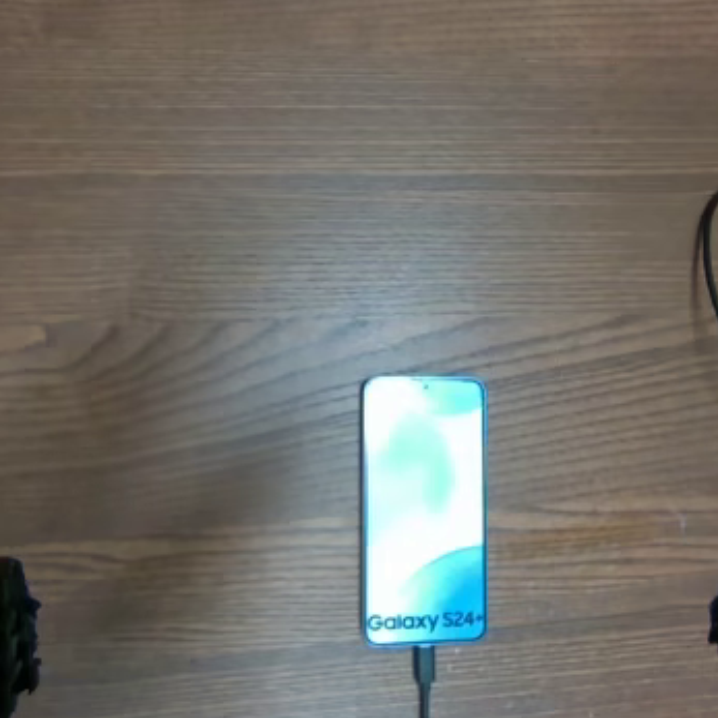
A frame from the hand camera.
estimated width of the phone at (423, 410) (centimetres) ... 7.5
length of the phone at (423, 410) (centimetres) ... 15.8
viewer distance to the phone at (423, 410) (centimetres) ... 40.8
